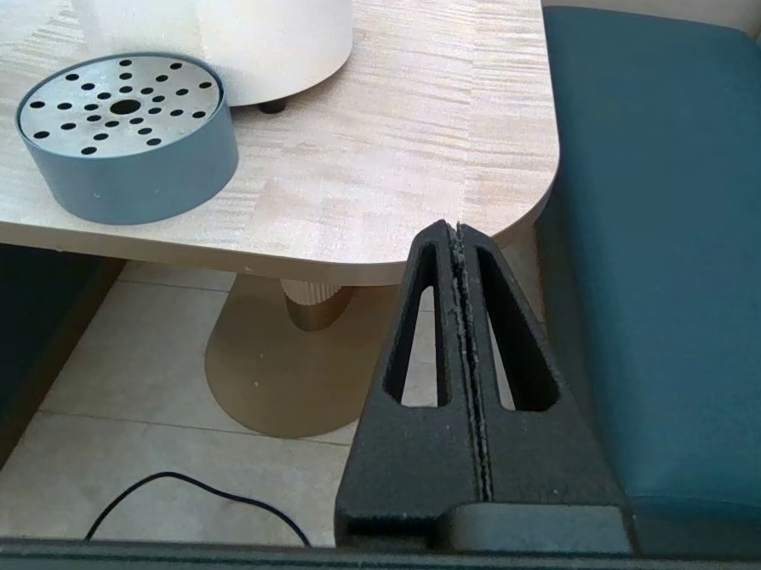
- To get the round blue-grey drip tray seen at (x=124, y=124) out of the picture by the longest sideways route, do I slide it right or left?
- Right
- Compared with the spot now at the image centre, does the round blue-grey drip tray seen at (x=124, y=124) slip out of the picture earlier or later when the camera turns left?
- Later
